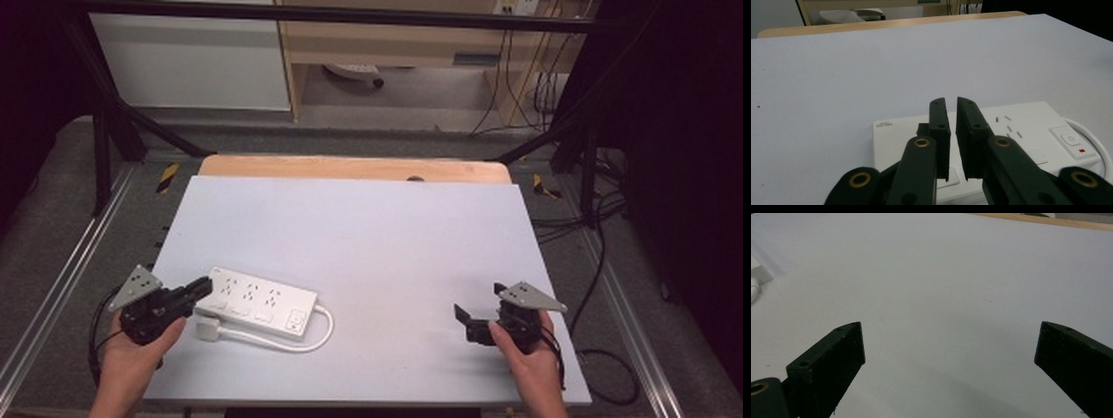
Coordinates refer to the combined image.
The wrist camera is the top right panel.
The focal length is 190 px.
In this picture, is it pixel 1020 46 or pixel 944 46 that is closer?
pixel 944 46

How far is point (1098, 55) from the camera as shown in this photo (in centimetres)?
43.0

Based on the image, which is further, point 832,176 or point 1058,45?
point 1058,45

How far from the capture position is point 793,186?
15.2cm

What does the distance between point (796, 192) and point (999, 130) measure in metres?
0.189

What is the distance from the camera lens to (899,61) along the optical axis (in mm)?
315

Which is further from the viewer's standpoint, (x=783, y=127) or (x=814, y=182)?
(x=783, y=127)

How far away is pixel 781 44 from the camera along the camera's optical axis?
1.023 ft

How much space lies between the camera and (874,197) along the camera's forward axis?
0.053 metres

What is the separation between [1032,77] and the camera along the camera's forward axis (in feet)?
1.069

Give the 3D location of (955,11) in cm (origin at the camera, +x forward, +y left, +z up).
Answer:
(169.2, -21.3, 83.5)

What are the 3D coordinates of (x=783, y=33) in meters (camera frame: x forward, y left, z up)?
(0.378, 0.305, 0.144)

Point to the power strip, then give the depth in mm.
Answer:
[1027,124], 200 mm

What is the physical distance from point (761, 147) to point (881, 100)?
0.123m

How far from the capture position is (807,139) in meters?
0.185

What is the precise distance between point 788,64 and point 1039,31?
578 mm

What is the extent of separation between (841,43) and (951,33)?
0.236m

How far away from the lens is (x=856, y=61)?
11.70 inches
